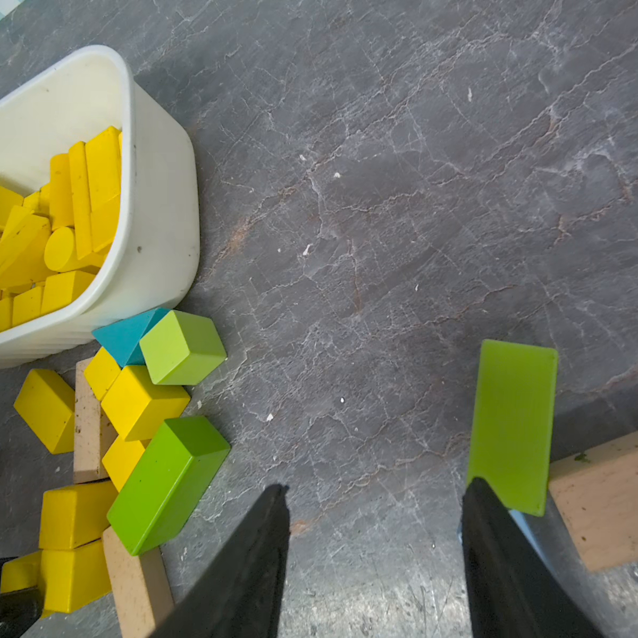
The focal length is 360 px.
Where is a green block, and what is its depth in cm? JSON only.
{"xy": [515, 388], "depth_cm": 14.2}
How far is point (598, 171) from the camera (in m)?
0.173
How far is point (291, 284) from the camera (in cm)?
22.0
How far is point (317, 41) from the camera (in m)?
0.248
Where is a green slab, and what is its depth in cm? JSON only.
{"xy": [183, 346], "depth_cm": 20.1}
